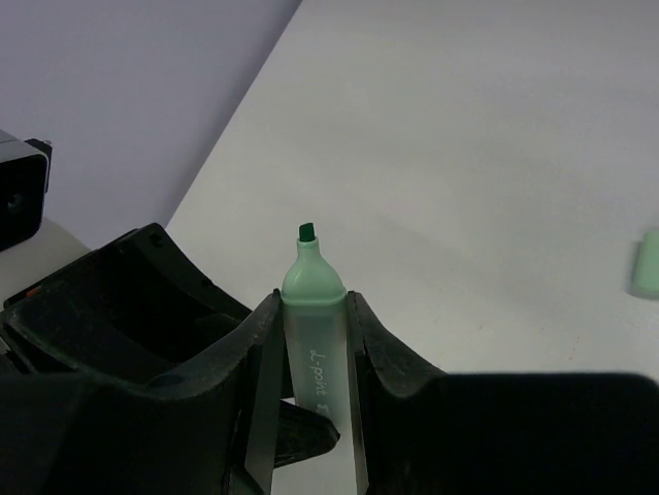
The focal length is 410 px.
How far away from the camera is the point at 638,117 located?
309 millimetres

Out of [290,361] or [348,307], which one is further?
[290,361]

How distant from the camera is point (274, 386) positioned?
11.4 cm

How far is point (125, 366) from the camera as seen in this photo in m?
0.142

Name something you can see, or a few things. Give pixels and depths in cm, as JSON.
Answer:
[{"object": "uncapped light-green highlighter", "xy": [311, 340], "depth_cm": 15.3}]

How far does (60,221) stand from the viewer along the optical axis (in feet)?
1.810

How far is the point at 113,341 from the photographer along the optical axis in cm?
14.5

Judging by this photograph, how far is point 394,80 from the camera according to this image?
463 millimetres

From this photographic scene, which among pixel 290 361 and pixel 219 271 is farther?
pixel 219 271

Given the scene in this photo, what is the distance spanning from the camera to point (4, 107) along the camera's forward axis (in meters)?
0.463

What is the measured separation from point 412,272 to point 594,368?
157 millimetres

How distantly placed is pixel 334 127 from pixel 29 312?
15.96 inches

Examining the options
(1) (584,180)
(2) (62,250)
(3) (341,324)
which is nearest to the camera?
(3) (341,324)

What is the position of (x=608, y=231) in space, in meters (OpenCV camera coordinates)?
(0.205, -0.012, 0.295)

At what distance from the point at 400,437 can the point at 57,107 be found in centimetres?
59.0

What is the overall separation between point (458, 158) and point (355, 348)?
330 millimetres

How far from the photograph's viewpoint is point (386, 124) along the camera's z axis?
44.9 cm

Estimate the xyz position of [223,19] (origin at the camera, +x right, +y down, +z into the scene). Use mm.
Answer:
(-148, -318, 566)
